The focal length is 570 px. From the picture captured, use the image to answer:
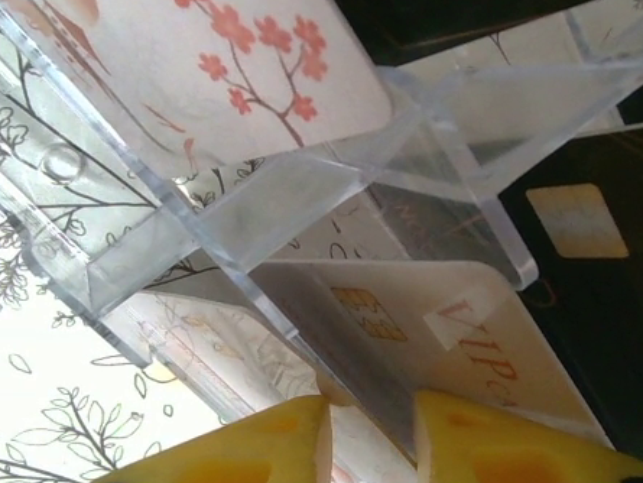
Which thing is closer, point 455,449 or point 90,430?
point 455,449

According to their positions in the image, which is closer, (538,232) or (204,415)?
(538,232)

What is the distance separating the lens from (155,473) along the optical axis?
70 mm

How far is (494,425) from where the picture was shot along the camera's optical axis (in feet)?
0.250

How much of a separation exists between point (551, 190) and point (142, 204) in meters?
0.083

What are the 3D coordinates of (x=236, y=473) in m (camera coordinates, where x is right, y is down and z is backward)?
(-0.011, 0.029, -0.074)

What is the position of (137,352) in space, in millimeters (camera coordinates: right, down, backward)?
(-39, 24, -126)

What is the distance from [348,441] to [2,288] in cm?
7.3

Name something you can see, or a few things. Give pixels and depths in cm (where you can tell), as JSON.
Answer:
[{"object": "pale credit card", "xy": [476, 320], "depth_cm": 6.4}, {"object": "clear stand", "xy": [333, 177]}]

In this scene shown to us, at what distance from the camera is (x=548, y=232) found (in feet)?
0.207

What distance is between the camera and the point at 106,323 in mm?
122

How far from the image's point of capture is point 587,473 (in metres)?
0.064

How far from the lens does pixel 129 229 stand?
0.116 metres

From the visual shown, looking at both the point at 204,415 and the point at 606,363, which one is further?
the point at 204,415

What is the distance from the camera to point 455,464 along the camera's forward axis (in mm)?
68

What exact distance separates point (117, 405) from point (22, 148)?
2.31 inches

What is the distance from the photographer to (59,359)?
0.401 feet
